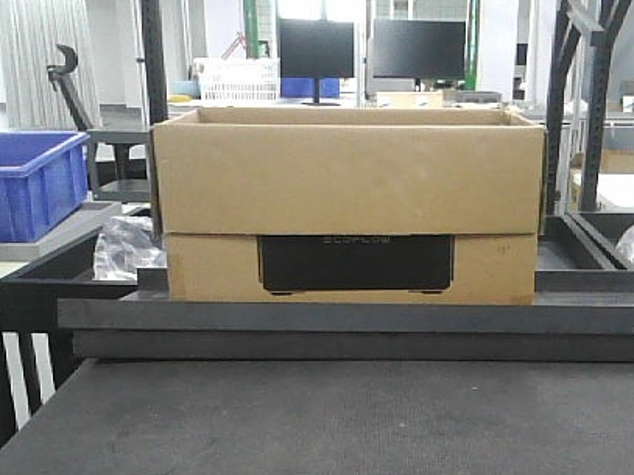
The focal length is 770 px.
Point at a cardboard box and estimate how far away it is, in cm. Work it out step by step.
Position in the image: (399, 206)
Endpoints: (161, 203), (538, 207)
Span in the image = √((538 − 161)² + (207 − 203)²) = 377 px
Physical span ≈ 45.0 cm
Depth = focal length × physical span ÷ span in the image = 770 × 45.0 ÷ 377 = 91.9 cm
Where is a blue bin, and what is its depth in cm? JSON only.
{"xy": [5, 186], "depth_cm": 145.4}
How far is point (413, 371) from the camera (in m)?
0.945
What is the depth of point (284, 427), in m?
0.808
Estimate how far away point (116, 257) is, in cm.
143.5
